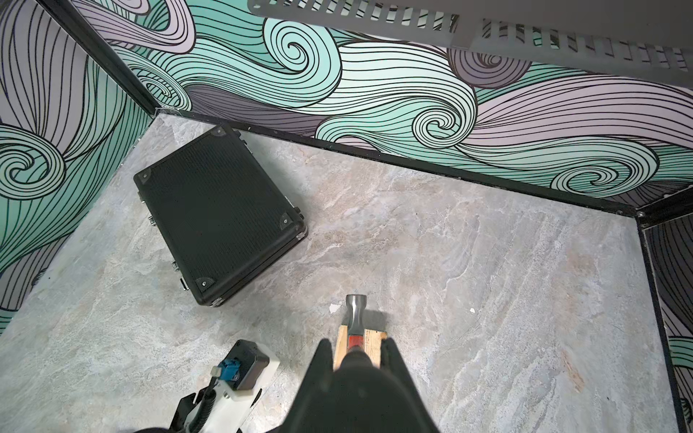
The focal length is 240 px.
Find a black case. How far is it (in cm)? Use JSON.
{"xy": [229, 224], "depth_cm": 44.0}
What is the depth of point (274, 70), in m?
0.481
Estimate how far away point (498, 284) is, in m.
0.459
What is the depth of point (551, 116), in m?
0.418
